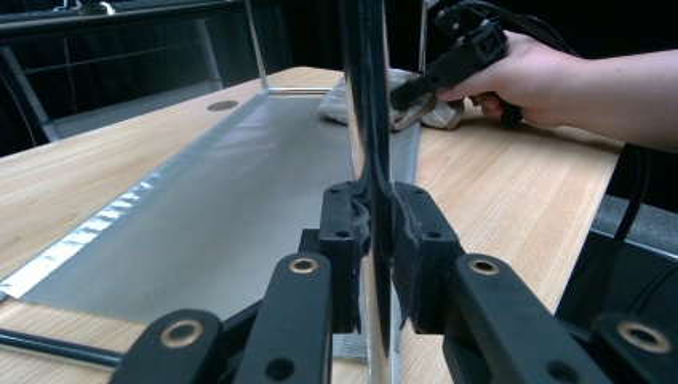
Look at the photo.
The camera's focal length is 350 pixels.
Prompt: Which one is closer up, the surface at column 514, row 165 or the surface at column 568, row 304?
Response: the surface at column 568, row 304

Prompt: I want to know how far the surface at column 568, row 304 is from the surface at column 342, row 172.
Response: ~21.4 cm

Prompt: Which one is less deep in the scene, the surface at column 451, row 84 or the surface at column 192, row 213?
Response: the surface at column 192, row 213

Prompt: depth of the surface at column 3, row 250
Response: ~27.9 cm

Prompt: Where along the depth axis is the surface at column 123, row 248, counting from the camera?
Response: ~26.9 cm

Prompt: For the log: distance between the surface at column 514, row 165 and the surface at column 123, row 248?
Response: ~35.0 cm

